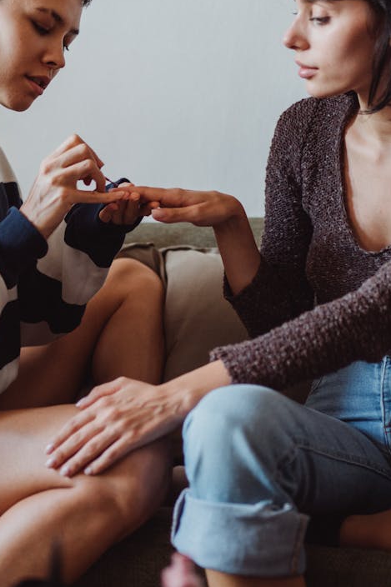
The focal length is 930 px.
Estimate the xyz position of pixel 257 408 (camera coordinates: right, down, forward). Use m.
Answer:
(0.07, 0.12, 1.00)

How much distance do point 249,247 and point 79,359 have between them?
1.05 ft

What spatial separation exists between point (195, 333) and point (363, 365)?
39 centimetres

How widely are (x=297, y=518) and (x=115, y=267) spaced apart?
709mm

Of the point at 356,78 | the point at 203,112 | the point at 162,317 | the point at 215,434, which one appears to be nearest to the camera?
the point at 215,434

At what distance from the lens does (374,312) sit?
1.09 m

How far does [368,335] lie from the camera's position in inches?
42.8

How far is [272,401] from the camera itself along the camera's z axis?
3.37 ft

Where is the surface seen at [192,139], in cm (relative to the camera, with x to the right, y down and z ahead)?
(-1, -33, 201)

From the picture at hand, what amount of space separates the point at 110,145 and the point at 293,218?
760 millimetres

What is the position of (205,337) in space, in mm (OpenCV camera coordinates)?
(17, 74, 1572)

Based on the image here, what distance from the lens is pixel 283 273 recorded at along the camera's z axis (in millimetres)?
1442

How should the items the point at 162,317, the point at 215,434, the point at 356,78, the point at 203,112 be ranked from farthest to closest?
the point at 203,112
the point at 162,317
the point at 356,78
the point at 215,434

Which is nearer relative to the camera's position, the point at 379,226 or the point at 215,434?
the point at 215,434

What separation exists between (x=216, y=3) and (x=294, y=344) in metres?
1.12

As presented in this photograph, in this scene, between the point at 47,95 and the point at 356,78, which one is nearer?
the point at 356,78

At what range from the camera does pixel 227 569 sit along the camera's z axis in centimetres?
95

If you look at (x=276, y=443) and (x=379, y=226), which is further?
(x=379, y=226)

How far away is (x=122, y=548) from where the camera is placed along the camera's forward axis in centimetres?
118

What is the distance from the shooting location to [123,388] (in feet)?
3.71

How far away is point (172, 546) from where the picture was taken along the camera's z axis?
1.17 meters

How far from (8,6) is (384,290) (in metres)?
0.66

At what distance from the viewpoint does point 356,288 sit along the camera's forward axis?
4.27ft
